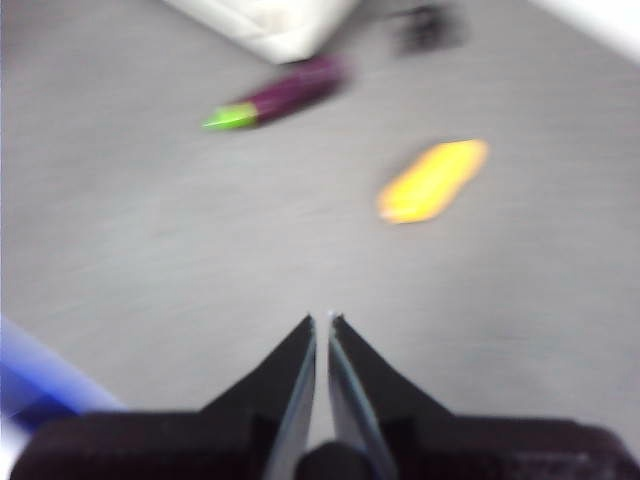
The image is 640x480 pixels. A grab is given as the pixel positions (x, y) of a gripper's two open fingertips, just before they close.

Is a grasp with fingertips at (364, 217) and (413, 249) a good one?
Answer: No

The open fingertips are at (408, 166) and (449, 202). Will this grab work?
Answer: Yes

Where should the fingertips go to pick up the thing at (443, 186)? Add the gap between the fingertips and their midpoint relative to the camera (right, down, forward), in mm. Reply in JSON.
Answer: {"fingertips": [[406, 168], [450, 201]], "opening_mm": 61, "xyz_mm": [113, -61, 511]}

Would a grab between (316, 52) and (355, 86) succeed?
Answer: No

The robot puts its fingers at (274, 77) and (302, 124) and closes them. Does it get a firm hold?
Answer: Yes

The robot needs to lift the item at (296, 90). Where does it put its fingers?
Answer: [[267, 79], [298, 126]]

